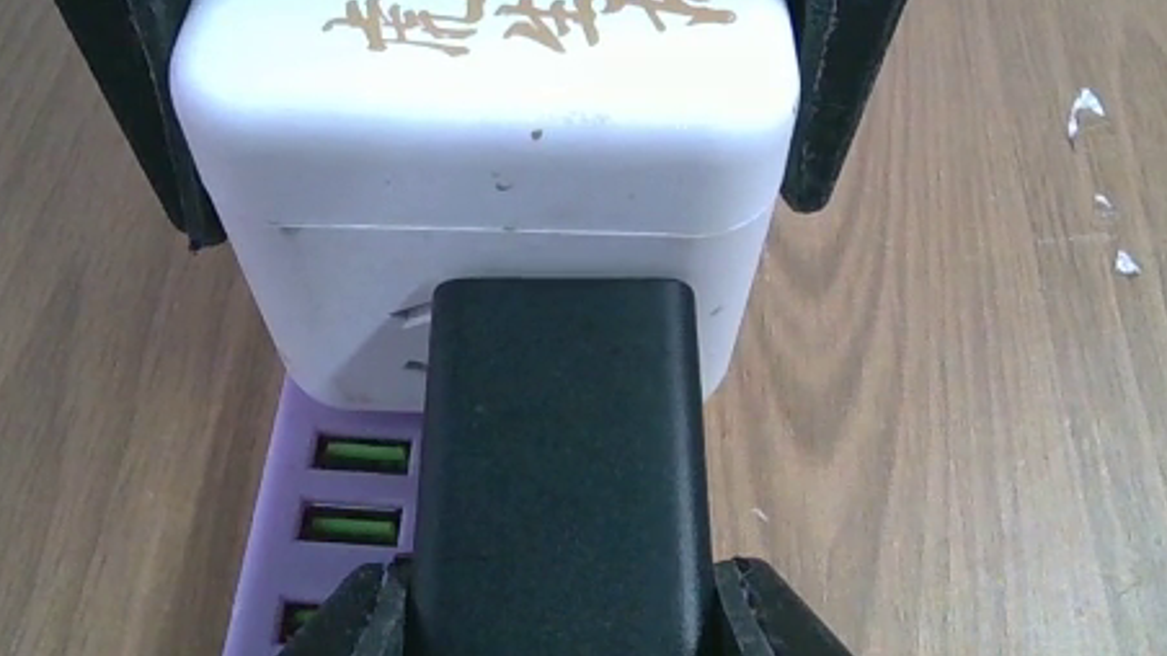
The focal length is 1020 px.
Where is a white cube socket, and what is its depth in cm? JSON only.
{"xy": [486, 45], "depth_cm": 8.7}
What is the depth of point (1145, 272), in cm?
18.4
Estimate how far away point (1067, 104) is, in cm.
20.6
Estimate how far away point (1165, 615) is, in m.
0.151
